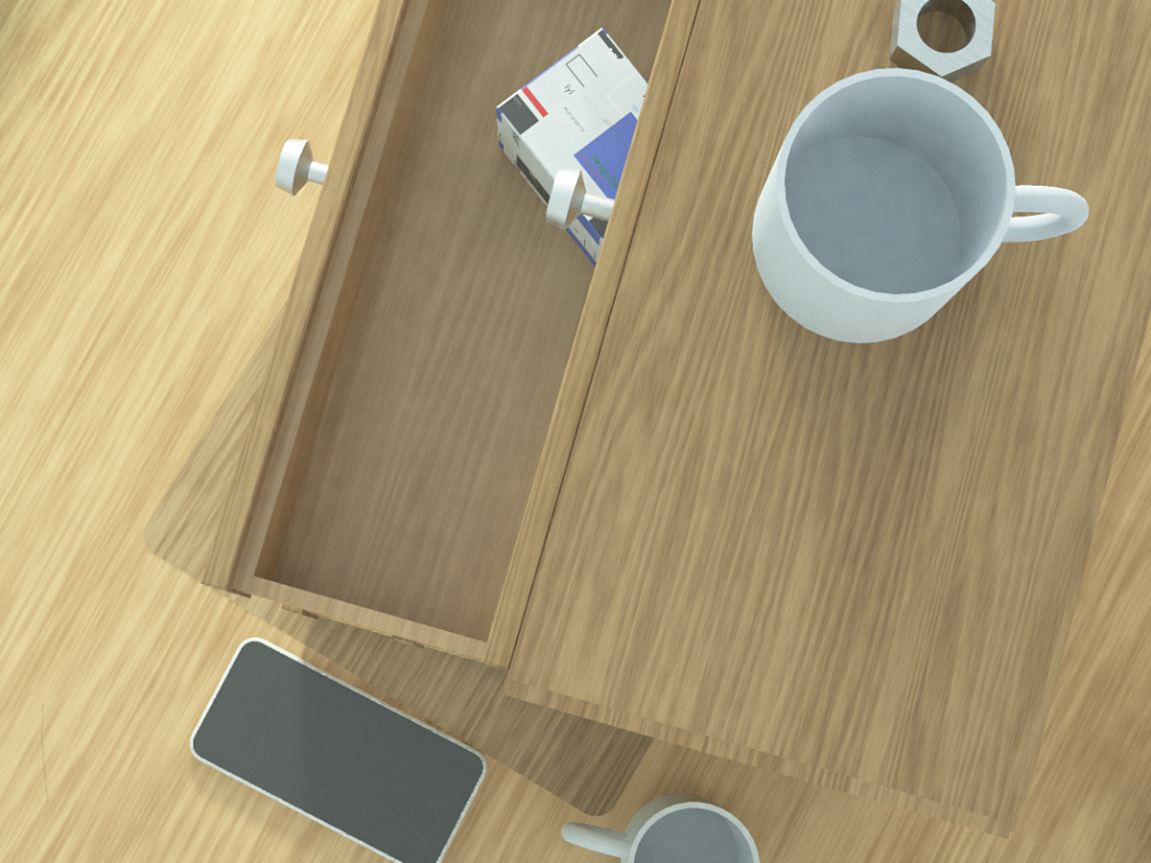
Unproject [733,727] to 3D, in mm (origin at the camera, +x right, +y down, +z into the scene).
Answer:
(63, 119, 847)

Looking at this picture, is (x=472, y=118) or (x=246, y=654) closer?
(x=472, y=118)

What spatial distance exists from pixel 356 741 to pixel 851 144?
1.661 feet

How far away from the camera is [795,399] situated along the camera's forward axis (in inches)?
34.02

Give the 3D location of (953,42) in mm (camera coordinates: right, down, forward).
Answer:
(159, -163, 884)

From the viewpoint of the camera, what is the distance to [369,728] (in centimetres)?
120.8

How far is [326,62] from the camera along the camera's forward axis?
1264 mm

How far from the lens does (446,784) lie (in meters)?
1.20

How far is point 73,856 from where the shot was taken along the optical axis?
120.4cm

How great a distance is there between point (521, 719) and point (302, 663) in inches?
5.12

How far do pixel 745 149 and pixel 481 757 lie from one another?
466mm

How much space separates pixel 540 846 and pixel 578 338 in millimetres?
434

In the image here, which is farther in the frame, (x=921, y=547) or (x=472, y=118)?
(x=472, y=118)

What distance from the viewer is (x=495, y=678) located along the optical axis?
122.0cm

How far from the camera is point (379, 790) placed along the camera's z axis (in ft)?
3.95

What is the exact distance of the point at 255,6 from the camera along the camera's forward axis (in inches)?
49.90

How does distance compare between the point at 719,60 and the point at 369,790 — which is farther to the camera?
the point at 369,790
